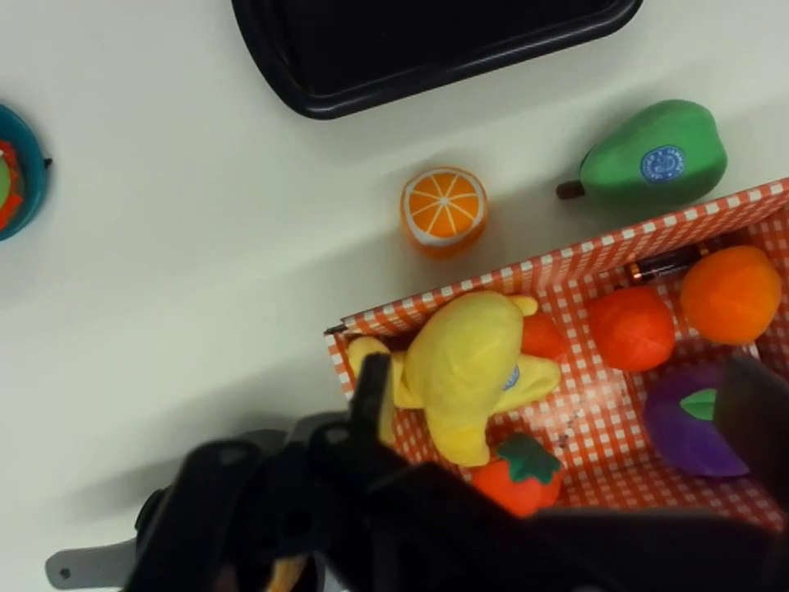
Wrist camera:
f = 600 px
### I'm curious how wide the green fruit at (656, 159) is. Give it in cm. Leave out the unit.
7.4

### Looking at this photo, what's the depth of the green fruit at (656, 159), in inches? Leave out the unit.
13.4

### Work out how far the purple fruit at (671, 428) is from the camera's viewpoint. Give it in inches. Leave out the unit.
13.7

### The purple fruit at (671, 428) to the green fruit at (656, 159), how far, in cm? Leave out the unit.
15.4

